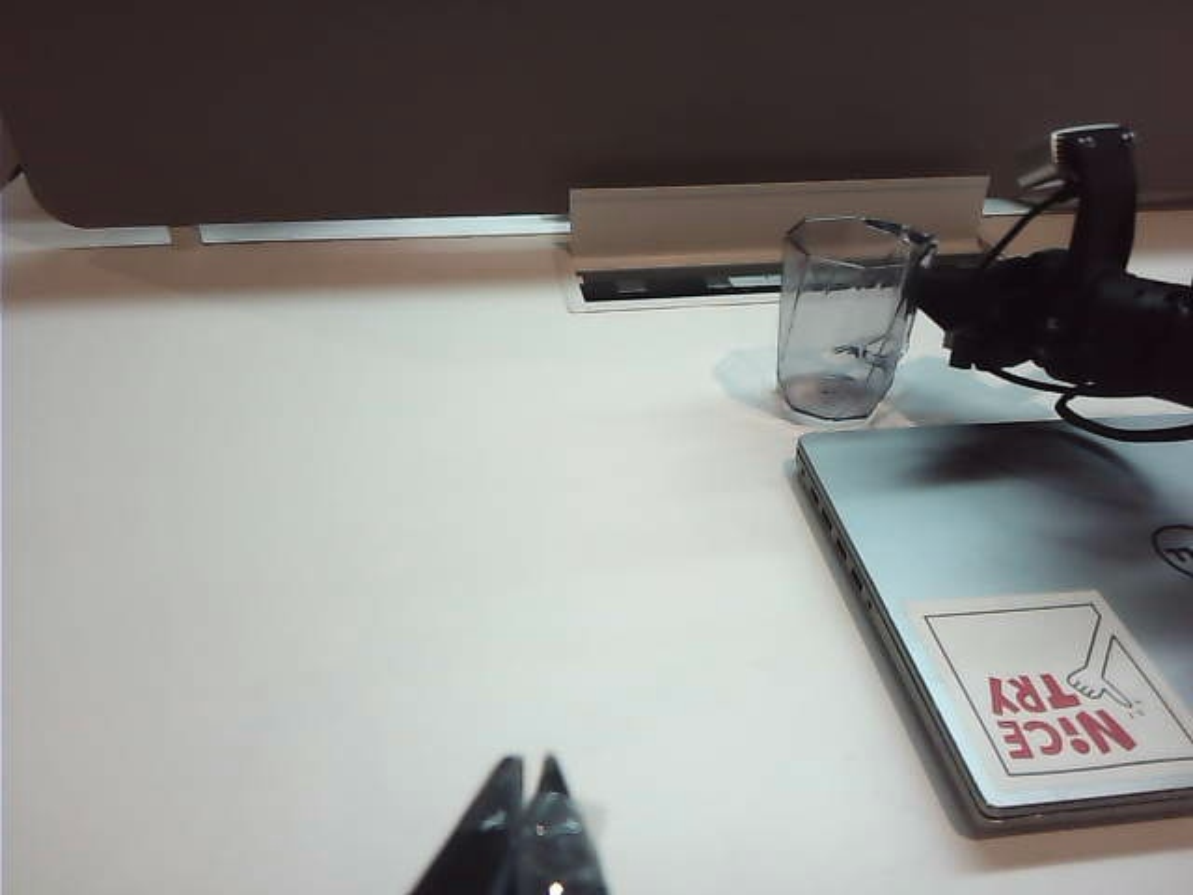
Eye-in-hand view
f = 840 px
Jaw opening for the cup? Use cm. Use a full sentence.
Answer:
The width of the cup is 7.6 cm.
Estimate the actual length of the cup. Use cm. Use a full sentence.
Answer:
The overall length of the cup works out to 12.2 cm.
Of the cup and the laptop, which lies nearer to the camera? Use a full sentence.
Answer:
When the cup and the laptop are compared by distance to the camera, the closer is the laptop.
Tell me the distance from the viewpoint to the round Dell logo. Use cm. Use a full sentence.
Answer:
The round Dell logo has a depth from the camera of 40.7 cm.
